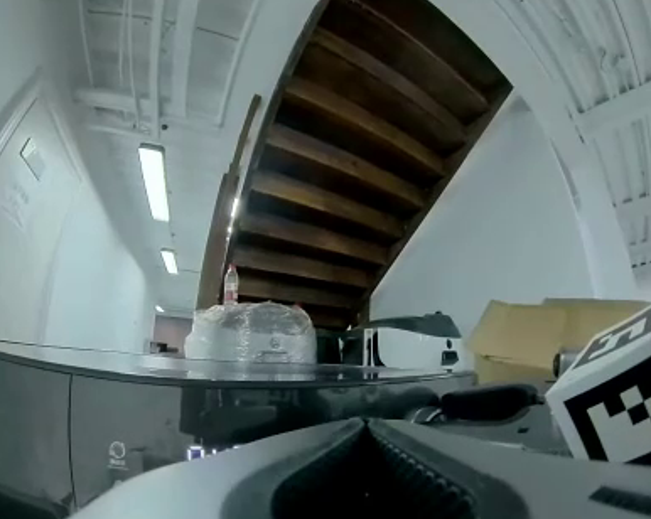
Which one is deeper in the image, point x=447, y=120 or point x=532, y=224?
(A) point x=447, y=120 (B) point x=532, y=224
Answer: A
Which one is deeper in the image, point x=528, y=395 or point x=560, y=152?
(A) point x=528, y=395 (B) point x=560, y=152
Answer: B
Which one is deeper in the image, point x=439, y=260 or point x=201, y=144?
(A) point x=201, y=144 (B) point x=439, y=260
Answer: A
